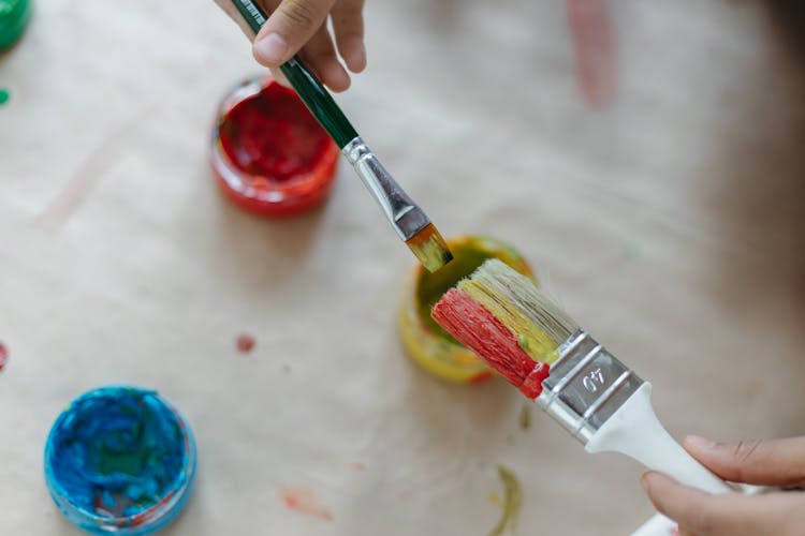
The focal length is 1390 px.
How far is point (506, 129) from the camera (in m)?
0.744
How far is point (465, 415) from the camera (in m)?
0.688
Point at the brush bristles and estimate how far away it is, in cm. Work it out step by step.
Location: (506, 324)
Edge pixels: (458, 284), (552, 361)
Apparent span = sqrt((552 - 458)^2 + (361 - 284)^2) = 122 px
Actual span: about 4.9 cm
Depth = focal length * actual span / apparent span = 1390 * 4.9 / 122 = 55.8 cm
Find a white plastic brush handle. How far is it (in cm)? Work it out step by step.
Location: (652, 444)
Edge pixels: (610, 417), (727, 492)
Apparent span = sqrt((727 - 610)^2 + (492 - 417)^2) = 139 px
Actual span: about 5.5 cm
Depth = focal length * actual span / apparent span = 1390 * 5.5 / 139 = 55.0 cm
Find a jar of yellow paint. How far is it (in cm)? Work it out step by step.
Location: (430, 292)
Edge pixels: (425, 370), (477, 236)
Apparent span = sqrt((477 - 425)^2 + (370 - 236)^2) = 144 px
Actual span: about 7.0 cm
Depth = focal length * actual span / apparent span = 1390 * 7.0 / 144 = 67.6 cm
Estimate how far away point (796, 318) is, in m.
0.728
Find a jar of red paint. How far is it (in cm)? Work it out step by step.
Location: (271, 150)
Edge pixels: (235, 87), (305, 210)
Apparent span = sqrt((305 - 235)^2 + (210 - 87)^2) = 142 px
Actual span: about 7.3 cm
Depth = focal length * actual span / apparent span = 1390 * 7.3 / 142 = 71.5 cm
